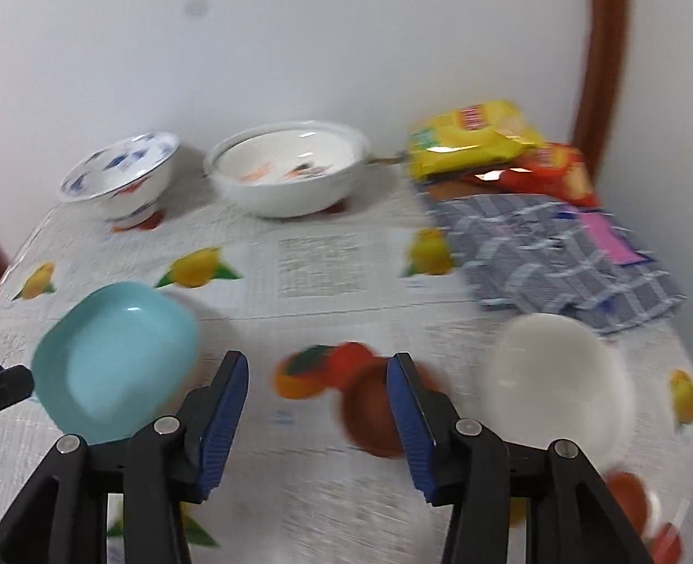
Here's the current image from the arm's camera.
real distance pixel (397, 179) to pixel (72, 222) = 50cm
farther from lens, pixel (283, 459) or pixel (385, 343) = pixel (385, 343)
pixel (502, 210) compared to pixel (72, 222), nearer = pixel (502, 210)
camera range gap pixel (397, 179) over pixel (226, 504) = 28cm
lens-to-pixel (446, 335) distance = 28cm
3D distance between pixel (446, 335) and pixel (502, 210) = 16cm
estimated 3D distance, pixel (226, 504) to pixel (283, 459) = 5cm
